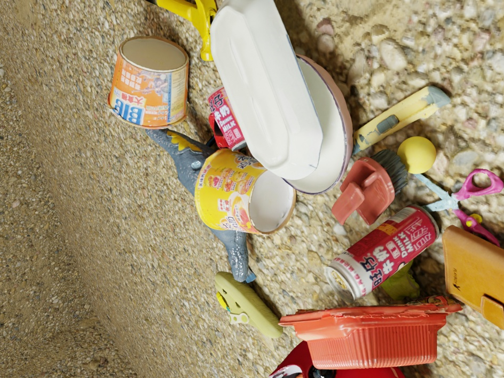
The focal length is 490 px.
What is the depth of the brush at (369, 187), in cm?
56.7
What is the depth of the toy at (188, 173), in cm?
91.2
